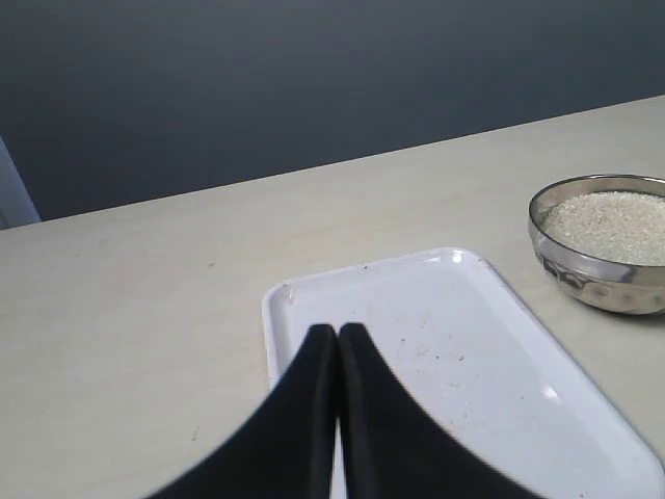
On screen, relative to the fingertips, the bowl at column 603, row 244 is higher.
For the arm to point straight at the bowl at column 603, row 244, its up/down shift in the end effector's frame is 3.6 in down.
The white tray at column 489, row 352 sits 11.3 in from the gripper's fingertips.
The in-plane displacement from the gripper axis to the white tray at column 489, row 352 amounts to 4.5 in right and 5.8 in down.
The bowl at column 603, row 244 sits 15.0 in from the gripper's fingertips.
